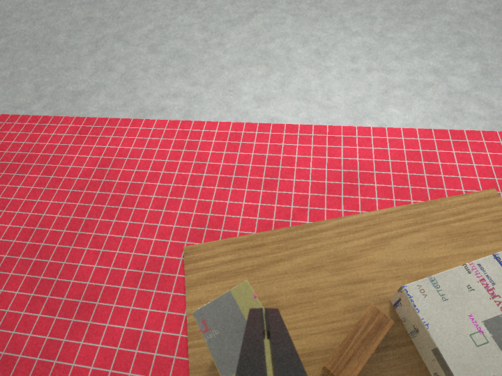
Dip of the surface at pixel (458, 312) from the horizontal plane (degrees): 0
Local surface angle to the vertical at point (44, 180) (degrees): 90
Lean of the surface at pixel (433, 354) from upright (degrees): 0
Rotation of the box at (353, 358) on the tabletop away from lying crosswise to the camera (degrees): 46
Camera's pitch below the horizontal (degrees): 55
